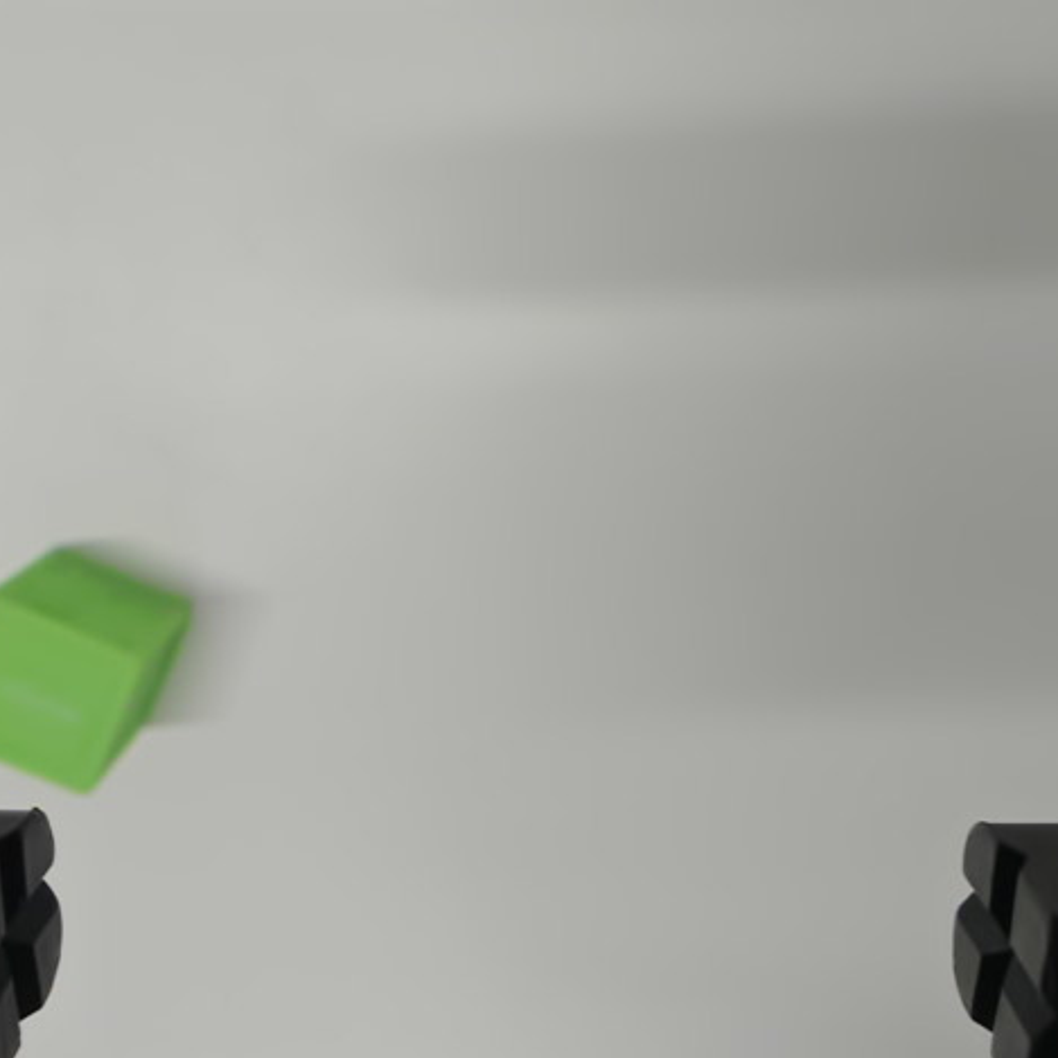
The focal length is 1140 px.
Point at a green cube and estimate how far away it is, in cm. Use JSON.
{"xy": [75, 641], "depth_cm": 36.9}
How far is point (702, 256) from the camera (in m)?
0.379
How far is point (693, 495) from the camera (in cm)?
40.2
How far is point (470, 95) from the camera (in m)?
0.368
